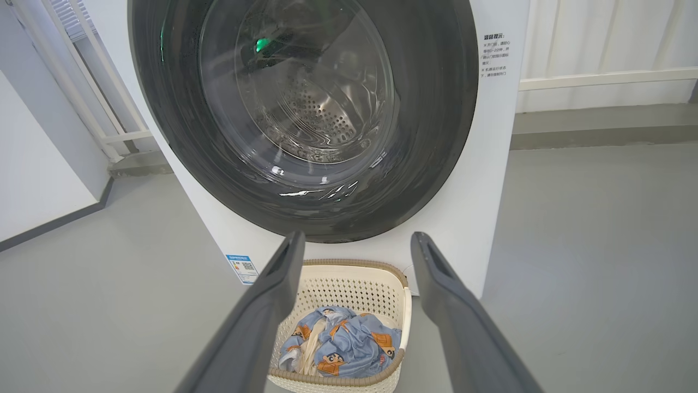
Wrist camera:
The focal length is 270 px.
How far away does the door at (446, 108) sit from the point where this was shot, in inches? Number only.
12.0

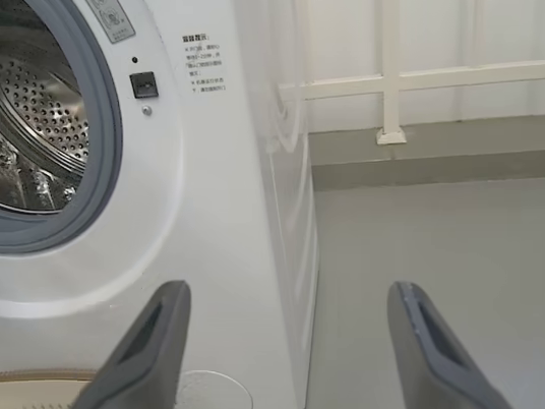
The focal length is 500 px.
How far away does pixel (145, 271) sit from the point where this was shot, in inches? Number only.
19.8

